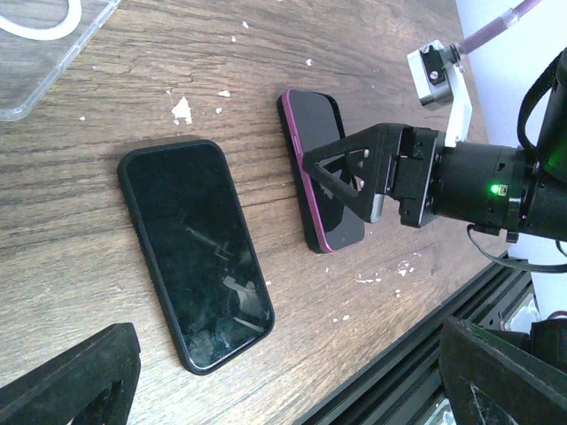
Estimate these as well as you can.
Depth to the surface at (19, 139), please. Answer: 18.7 centimeters
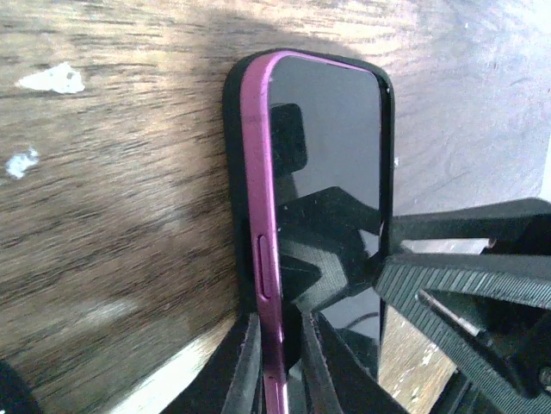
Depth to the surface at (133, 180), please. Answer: 7.7 centimeters
